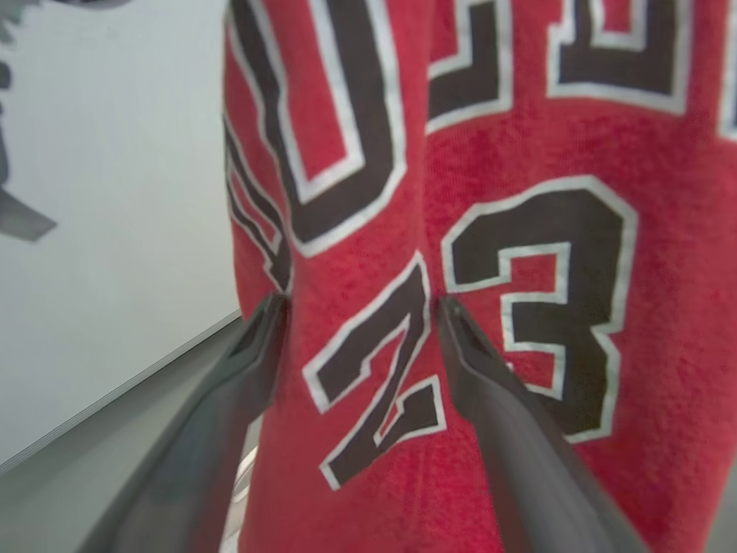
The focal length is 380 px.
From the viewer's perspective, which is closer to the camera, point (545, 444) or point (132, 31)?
point (545, 444)

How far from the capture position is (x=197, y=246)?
22.22 inches

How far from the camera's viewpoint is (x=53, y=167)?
1.236 ft

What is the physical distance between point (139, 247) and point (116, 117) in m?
0.168

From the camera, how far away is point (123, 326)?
1.690 ft

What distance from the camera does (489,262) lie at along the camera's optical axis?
120mm

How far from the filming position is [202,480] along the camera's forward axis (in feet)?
0.196

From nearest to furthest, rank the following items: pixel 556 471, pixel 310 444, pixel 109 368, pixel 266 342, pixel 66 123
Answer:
pixel 556 471
pixel 266 342
pixel 310 444
pixel 66 123
pixel 109 368

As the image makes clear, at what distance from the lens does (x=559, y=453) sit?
0.064 metres

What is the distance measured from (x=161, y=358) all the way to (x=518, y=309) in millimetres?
618

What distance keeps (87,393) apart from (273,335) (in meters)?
0.582

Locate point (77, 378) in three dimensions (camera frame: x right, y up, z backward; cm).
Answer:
(-40.1, -14.1, -48.9)

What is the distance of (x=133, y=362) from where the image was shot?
550 mm

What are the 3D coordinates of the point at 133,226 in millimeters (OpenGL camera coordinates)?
(-307, 65, -473)

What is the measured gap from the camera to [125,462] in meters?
0.529

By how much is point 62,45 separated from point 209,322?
436 mm

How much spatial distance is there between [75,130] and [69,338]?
0.262 metres

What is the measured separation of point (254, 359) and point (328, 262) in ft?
0.094

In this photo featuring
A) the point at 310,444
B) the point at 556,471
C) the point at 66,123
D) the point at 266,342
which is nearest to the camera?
the point at 556,471

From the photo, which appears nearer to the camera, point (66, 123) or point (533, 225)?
point (533, 225)

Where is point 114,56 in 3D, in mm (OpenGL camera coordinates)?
(-274, 239, -381)

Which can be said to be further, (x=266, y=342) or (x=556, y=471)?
(x=266, y=342)

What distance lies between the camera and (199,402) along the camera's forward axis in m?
0.071
